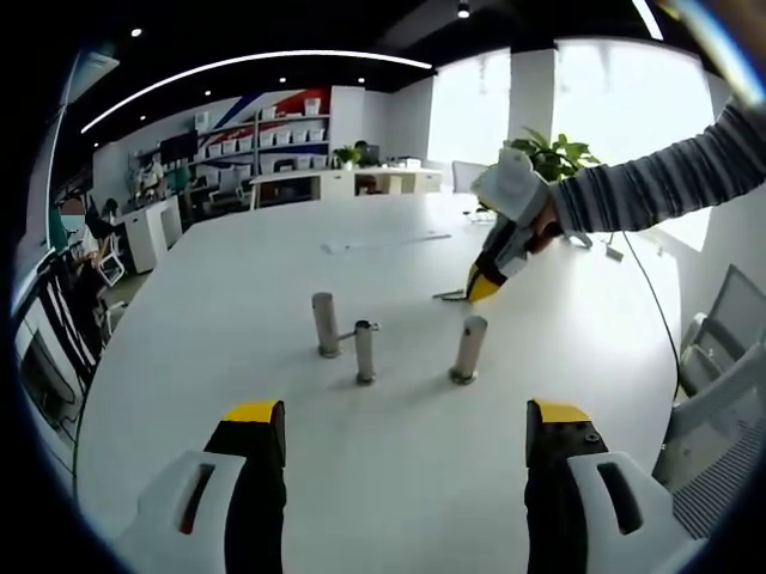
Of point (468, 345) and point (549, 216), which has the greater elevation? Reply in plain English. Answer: It's point (549, 216).
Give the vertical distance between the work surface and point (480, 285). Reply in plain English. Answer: It's 3.2 cm up.
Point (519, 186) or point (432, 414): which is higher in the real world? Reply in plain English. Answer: It's point (519, 186).
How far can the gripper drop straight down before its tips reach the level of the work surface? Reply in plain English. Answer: I'd estimate 7.3 cm.
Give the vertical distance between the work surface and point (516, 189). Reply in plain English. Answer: It's 16.3 cm up.
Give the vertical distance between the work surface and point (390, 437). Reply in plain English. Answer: It's 0.0 cm up.
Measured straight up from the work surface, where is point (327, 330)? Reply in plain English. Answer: It's 3.3 cm up.
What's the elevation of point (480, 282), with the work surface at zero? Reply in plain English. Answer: It's 3.6 cm up.
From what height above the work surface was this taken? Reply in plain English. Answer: It's 18.2 cm up.
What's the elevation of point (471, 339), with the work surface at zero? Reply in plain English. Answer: Its height is 5.2 cm.
